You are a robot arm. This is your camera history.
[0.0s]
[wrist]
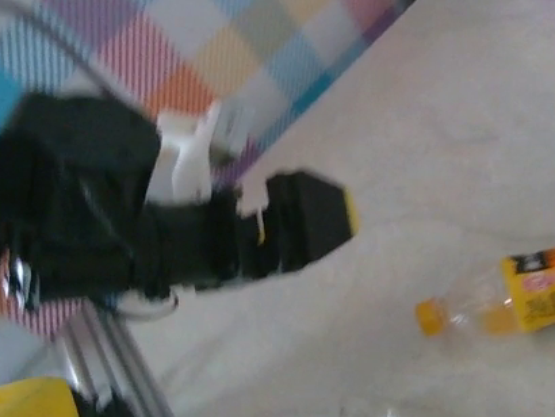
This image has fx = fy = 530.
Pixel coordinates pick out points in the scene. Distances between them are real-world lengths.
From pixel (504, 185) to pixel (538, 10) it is 294 millimeters.
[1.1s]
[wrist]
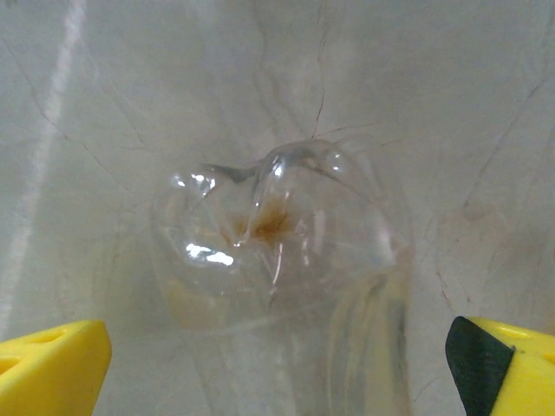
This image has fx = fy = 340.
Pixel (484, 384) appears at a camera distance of 78 millimeters.
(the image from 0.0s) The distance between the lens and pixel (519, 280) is 393 millimeters.
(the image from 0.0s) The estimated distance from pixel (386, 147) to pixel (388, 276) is 194 millimeters.
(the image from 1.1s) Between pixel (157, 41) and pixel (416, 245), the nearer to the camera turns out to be pixel (157, 41).
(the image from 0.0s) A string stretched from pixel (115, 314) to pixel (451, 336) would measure 492 millimeters.
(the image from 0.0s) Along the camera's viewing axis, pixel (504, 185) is 530 millimeters out.
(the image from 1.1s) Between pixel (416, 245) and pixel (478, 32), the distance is 82 millimeters.
